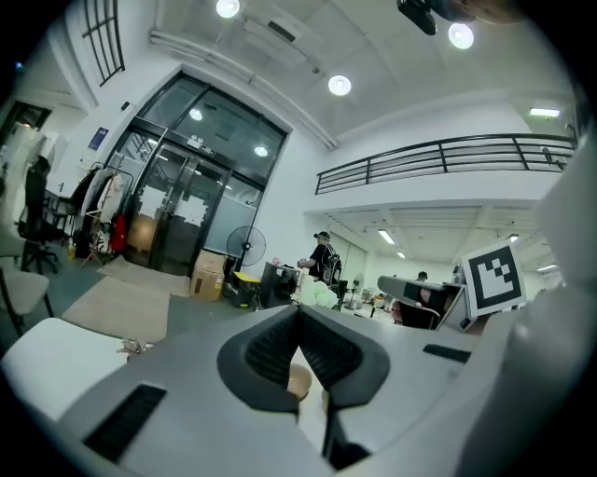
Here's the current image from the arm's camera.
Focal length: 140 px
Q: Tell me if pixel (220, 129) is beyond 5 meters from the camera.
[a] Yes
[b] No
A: b
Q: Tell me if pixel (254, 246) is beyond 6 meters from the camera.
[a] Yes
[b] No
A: b
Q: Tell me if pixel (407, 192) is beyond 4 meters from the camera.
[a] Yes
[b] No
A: b
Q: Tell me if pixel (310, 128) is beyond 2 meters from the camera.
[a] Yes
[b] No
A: a
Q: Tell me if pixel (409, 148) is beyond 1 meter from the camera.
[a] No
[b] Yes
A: b
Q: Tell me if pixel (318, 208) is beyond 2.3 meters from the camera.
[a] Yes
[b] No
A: a
